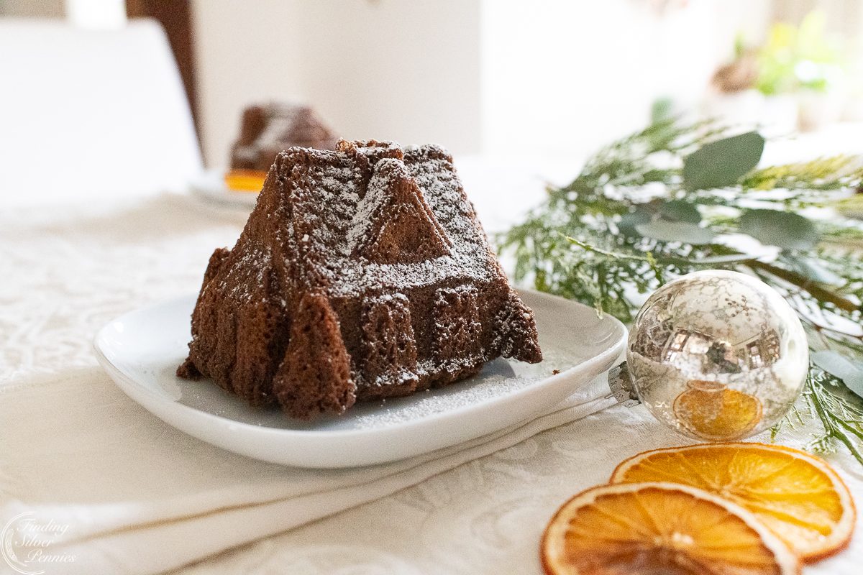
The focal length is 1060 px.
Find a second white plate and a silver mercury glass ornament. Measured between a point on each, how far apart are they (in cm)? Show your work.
Second white plate: pixel (362, 424), depth ≈ 36.2 cm
Silver mercury glass ornament: pixel (718, 356), depth ≈ 34.7 cm
Gap across the image ≈ 12.1 cm
Depth gap = 36.2 - 34.7 = 1.5 cm
Total distance = √(gap across the image² + depth gap²) = √(12.1² + 1.5²) = 12.2 cm
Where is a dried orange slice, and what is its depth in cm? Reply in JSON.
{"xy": [761, 488], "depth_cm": 32.6}
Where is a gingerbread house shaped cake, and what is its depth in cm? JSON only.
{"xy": [357, 285], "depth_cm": 37.6}
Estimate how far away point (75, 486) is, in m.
0.33
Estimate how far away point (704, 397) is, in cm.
34.9
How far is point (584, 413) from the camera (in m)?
0.38
